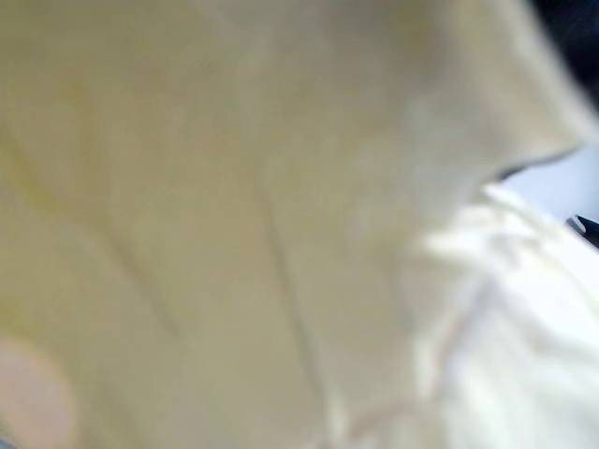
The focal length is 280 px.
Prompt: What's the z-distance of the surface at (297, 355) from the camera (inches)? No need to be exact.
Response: 5 inches or so.

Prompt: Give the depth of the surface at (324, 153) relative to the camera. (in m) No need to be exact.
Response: Looks like 0.14 meters.

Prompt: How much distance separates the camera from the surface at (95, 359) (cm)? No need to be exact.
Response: Estimated at 12 centimeters.

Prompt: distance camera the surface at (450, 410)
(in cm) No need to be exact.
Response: Looks like 14 centimeters.

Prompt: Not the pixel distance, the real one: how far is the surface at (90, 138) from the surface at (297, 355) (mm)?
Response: roughly 126 millimeters

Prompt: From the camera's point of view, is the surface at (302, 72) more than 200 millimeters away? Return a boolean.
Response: False

